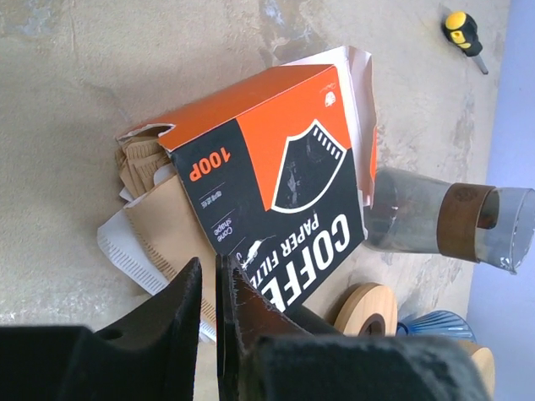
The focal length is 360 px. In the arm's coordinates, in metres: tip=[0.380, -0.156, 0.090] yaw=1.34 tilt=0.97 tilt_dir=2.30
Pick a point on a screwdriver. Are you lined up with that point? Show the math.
Screwdriver: at (458, 24)
Going straight down, the gripper lands at: (178, 248)
Offset right in the image ≈ 0.393 m
Offset up in the image ≈ 0.204 m
Image right, in the arm's axes = (cos(yaw), sin(yaw)) = (cos(1.34), sin(1.34)) = (0.229, 0.973)
Image up, in the arm's axes = (-sin(yaw), cos(yaw)) = (-0.973, 0.229)
Move = offset right · image right + offset up · image up = 0.393 · (0.229, 0.973) + 0.204 · (-0.973, 0.229) = (-0.108, 0.429) m
New position = tip + move = (0.380, -0.156) + (-0.108, 0.429) = (0.272, 0.273) m
Length of the move = √((-0.108)² + 0.429²) = 0.442 m
Lined up (within 0.02 m)? 0.442 ≥ 0.02, so no
